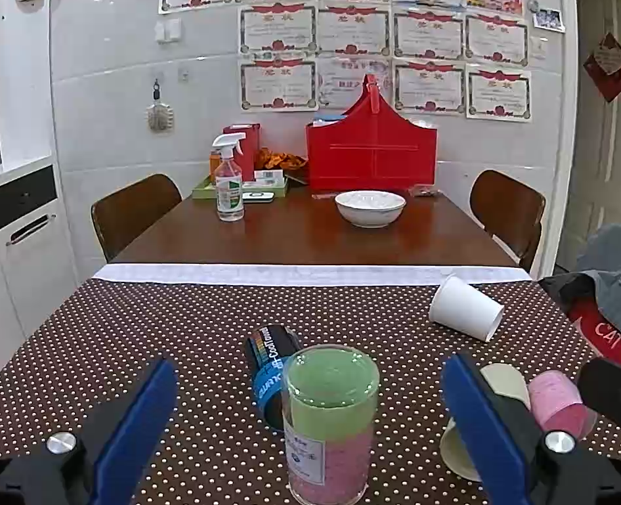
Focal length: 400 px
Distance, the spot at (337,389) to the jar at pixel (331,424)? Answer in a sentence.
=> Between the spot at (337,389) and the jar at pixel (331,424), the distance is 2.3 centimeters.
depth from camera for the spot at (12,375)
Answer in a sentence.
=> The image puts the spot at (12,375) at a depth of 40.0 centimeters.
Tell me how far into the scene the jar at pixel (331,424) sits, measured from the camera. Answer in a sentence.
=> From the lens, the jar at pixel (331,424) is about 24.1 centimeters away.
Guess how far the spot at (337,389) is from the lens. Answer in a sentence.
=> The spot at (337,389) lies at roughly 24.9 centimeters from the camera.
